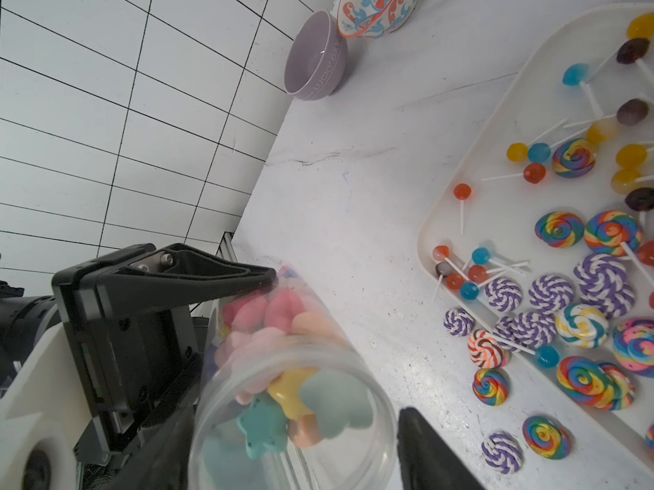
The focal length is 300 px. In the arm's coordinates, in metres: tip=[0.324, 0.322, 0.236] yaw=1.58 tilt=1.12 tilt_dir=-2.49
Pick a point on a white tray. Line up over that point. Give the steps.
White tray: pixel (427, 244)
Going straight down, the gripper lands at: (528, 394)
Gap right in the picture: about -0.057 m
Gap up in the picture: about 0.128 m
Picture right, in the arm's axes = (cos(yaw), sin(yaw)) = (cos(1.58), sin(1.58)) = (-0.009, 1.000)
Picture up, in the arm's axes = (-sin(yaw), cos(yaw)) = (-1.000, -0.009)
Move = gap right * picture right + gap up * picture up = -0.057 * (-0.009, 1.000) + 0.128 * (-1.000, -0.009) = (-0.127, -0.058) m
New position = tip + move = (0.324, 0.322) + (-0.127, -0.058) = (0.197, 0.264) m
Distance to move = sqrt((-0.127)^2 + (-0.058)^2) = 0.140 m
Lined up already (within 0.02 m)? 0.140 >= 0.02, so no
